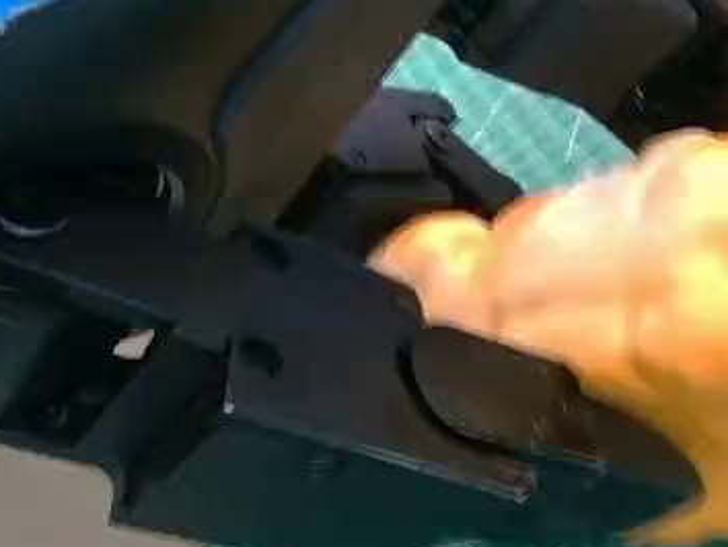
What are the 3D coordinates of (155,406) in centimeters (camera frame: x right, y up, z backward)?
(-1.7, -1.1, -7.0)

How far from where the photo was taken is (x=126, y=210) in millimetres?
69

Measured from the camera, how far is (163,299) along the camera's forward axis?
0.07 meters

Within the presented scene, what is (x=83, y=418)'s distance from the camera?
71 mm

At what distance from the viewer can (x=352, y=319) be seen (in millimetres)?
76

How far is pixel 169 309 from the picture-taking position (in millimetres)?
66

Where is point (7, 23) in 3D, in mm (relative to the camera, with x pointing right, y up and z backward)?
(-23, 16, -54)

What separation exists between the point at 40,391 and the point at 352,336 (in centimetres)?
2.7

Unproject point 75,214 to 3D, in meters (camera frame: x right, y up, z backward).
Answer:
(-0.022, 0.005, -0.065)

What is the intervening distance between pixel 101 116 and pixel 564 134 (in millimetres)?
195

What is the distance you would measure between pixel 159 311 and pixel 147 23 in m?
0.02

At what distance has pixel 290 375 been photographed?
0.07 metres

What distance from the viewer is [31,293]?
2.47 inches

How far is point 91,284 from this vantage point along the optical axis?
63mm

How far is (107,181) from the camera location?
0.07 meters
